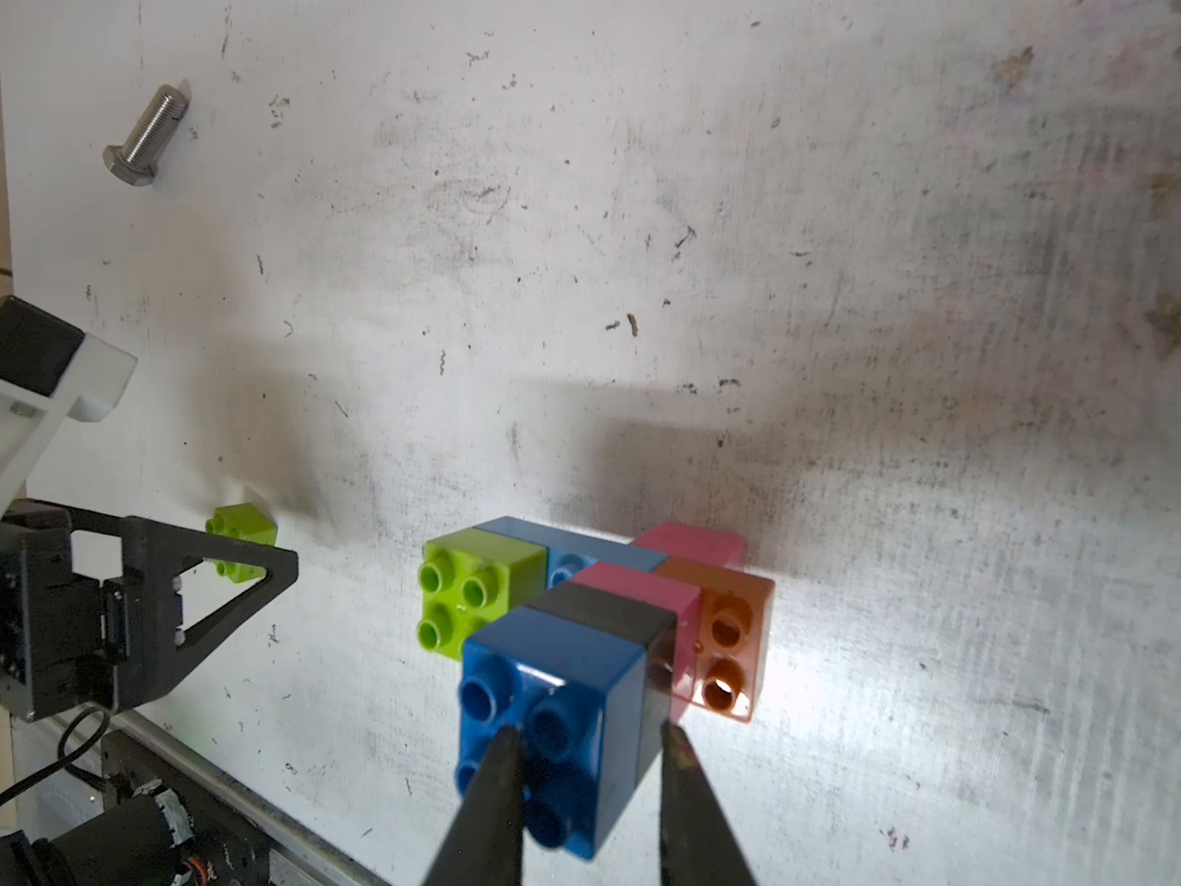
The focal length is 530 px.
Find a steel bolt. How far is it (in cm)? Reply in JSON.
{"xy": [147, 134], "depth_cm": 32.7}
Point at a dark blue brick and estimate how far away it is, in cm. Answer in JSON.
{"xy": [561, 670], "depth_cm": 9.5}
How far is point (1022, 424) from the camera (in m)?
0.156
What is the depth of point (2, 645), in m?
0.210
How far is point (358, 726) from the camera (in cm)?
28.9
